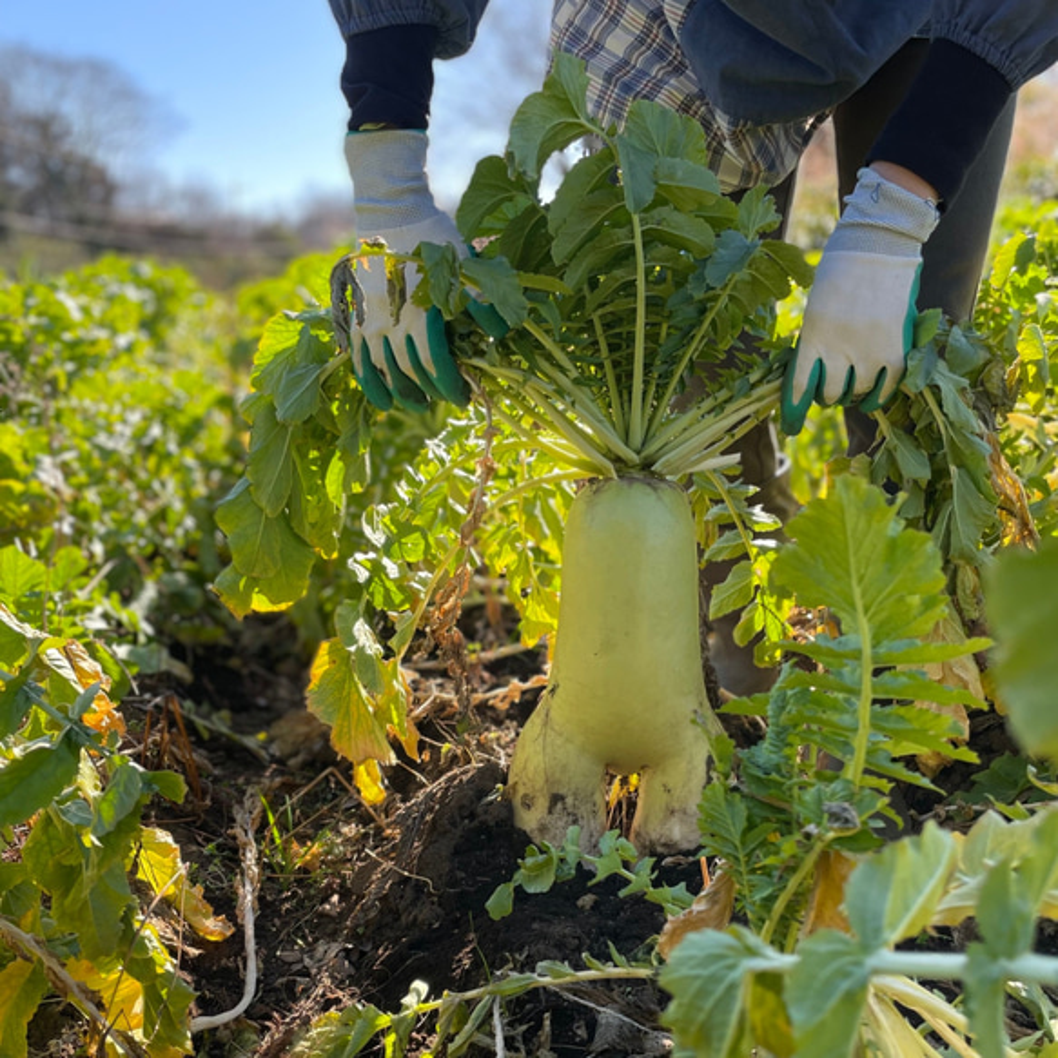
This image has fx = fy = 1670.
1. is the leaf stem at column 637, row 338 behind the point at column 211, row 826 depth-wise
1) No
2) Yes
1) No
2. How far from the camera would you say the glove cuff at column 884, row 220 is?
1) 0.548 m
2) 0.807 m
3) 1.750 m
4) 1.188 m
4) 1.188 m
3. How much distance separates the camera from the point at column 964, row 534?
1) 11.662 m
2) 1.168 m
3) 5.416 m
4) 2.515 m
2) 1.168 m
